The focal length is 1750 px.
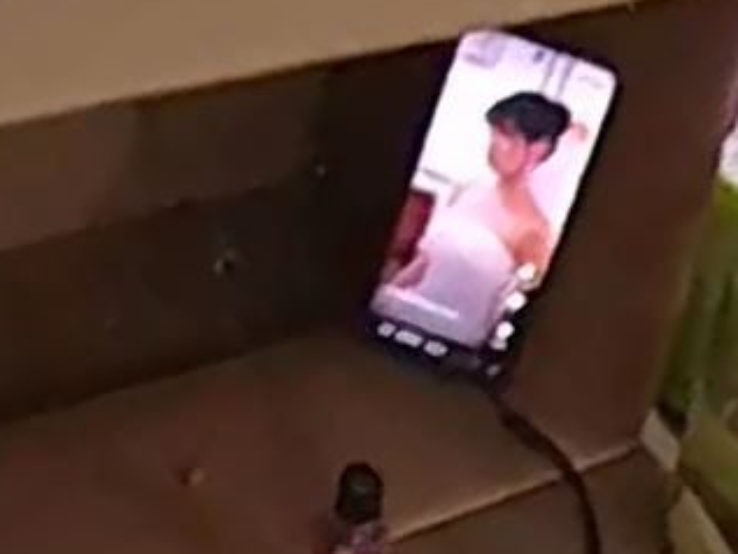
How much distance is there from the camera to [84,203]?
2.904ft

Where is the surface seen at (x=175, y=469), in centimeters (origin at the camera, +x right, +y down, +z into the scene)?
(-8.2, 8.2, 74.0)

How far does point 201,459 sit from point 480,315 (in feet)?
0.484

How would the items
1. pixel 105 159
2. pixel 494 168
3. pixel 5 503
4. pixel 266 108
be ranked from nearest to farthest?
pixel 5 503, pixel 494 168, pixel 105 159, pixel 266 108

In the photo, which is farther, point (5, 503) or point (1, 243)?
point (1, 243)

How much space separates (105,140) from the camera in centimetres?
83.8

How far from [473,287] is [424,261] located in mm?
25

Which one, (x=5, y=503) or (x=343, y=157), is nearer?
(x=5, y=503)

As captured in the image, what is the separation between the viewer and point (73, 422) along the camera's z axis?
752 mm

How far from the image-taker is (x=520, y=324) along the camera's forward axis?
799 mm

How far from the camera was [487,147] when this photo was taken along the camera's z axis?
0.775m

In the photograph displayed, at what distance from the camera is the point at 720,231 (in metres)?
0.743

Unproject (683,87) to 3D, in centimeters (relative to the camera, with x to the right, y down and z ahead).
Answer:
(12.6, -7.6, 71.0)

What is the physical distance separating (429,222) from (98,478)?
7.53 inches

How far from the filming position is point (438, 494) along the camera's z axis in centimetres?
76.6

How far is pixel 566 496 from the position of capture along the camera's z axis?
78.0 centimetres

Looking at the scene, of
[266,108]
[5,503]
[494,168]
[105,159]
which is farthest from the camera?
[266,108]

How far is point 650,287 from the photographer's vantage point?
2.489 feet

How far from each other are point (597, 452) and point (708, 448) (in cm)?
5.4

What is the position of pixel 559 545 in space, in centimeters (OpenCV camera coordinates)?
(8.3, 11.8, 76.5)

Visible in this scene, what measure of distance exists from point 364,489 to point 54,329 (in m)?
0.278

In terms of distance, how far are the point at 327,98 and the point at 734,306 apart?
31.8 cm

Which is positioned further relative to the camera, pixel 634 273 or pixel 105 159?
pixel 105 159
